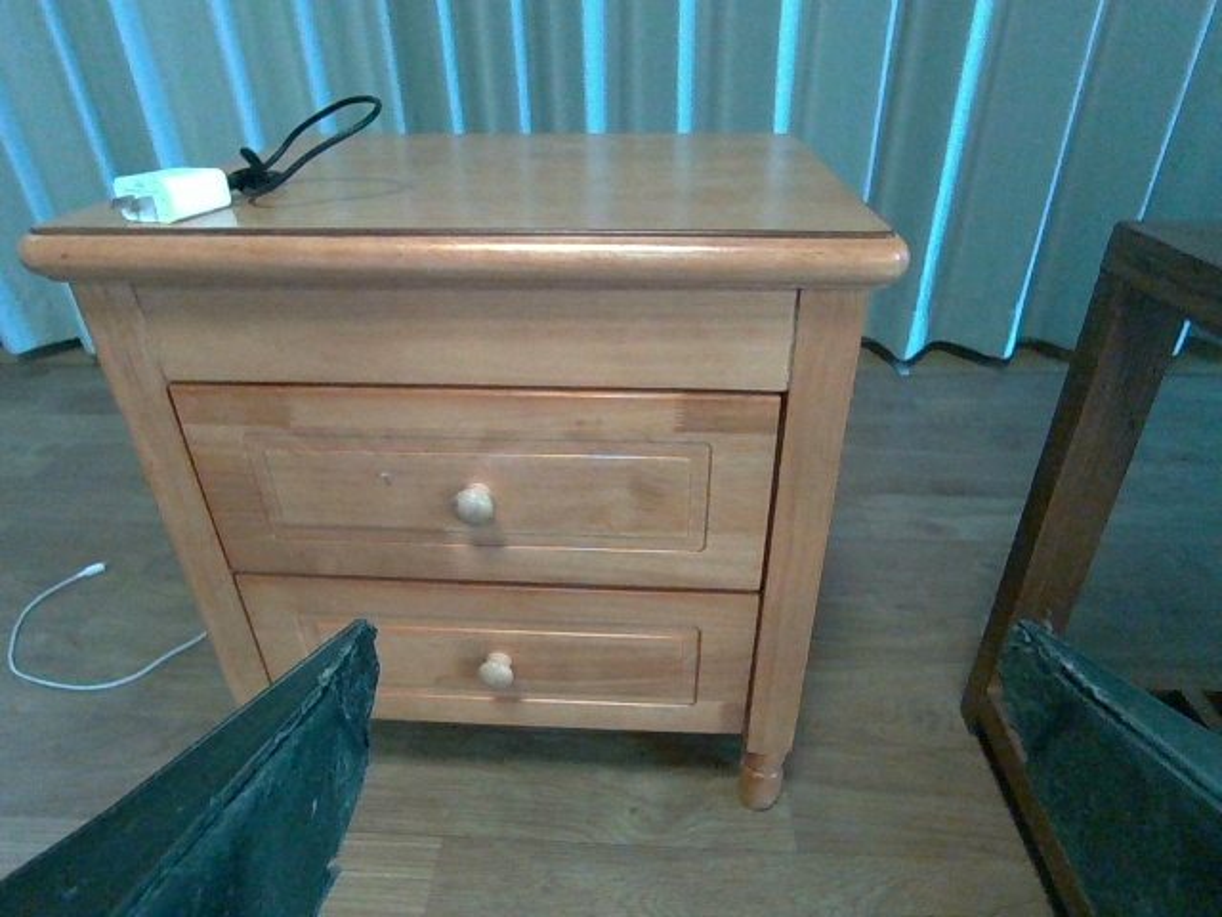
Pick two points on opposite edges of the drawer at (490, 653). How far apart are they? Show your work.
Real span ≈ 36.8 cm
Edge pixels: (260, 645), (750, 664)
Apparent span = √((750 - 260)² + (664 - 645)²) = 490 px
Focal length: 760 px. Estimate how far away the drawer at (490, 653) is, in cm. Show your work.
Depth = focal length × real span / apparent span = 760 × 36.8 / 490 = 57.1 cm
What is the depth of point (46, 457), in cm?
120.7
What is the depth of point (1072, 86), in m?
1.143
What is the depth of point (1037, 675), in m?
0.089
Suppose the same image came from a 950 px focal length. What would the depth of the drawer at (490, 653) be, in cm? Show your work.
Depth = focal length × real span / apparent span = 950 × 36.8 / 490 = 71.3 cm
